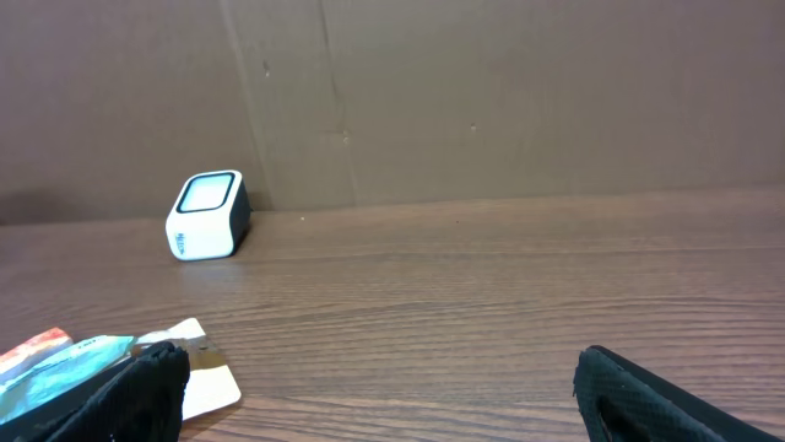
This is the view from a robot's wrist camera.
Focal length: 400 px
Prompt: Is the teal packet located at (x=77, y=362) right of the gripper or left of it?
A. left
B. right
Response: A

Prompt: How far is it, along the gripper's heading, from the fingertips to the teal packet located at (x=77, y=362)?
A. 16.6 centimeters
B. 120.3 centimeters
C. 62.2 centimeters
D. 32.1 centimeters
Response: A

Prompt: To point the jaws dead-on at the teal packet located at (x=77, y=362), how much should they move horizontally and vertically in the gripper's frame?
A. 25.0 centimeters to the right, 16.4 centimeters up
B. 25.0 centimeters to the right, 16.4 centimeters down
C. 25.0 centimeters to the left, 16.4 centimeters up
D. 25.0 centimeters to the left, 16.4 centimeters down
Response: D

